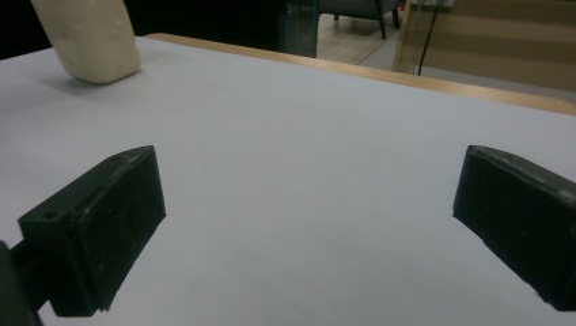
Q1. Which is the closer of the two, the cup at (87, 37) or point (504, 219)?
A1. point (504, 219)

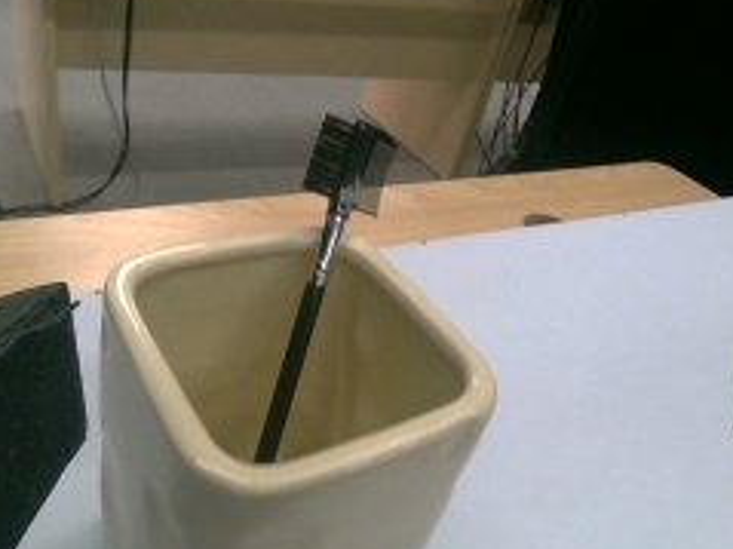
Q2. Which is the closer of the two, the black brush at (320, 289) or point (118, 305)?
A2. point (118, 305)

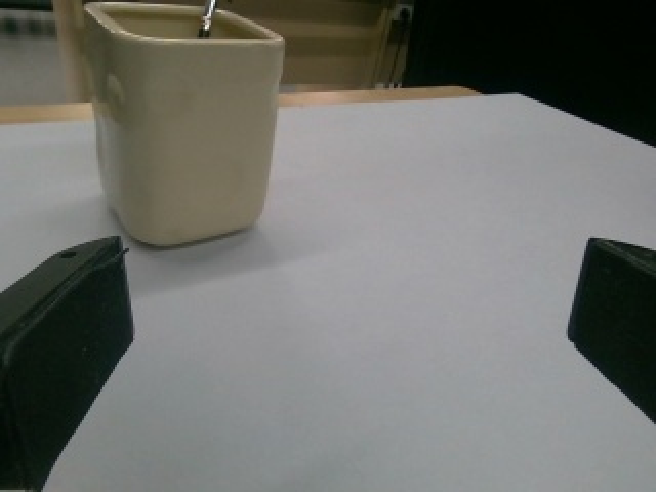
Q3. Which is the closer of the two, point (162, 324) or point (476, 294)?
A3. point (162, 324)

